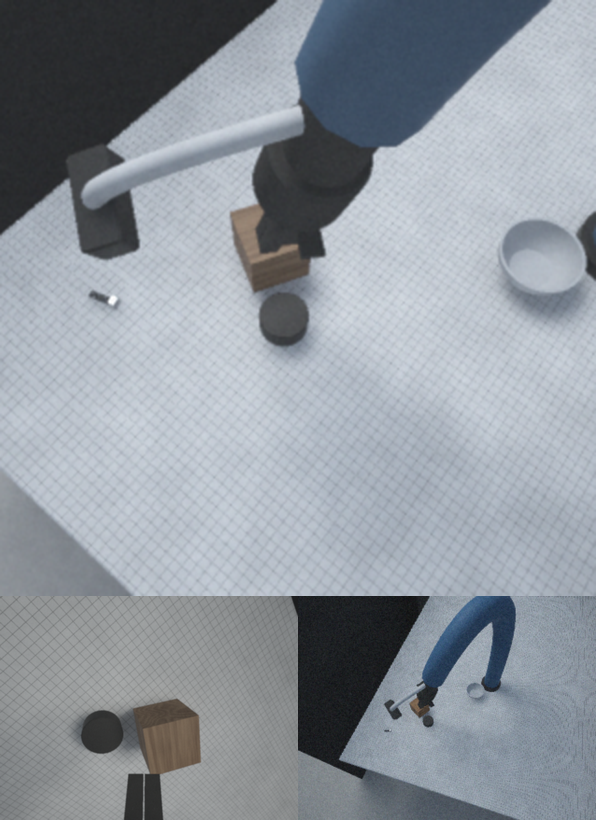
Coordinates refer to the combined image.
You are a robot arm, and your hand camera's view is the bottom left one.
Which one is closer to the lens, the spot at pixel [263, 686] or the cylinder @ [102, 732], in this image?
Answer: cylinder @ [102, 732]
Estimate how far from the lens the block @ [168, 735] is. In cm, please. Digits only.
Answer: 19.2
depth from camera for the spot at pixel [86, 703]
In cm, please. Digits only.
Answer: 22.0
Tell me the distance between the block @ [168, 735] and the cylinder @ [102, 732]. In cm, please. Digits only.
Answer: 7.4
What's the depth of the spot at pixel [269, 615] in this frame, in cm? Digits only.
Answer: 23.9
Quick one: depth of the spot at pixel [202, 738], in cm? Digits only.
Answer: 27.8
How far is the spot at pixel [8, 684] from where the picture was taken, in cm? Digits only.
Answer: 19.5
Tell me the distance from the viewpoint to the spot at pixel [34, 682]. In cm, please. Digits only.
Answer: 20.0
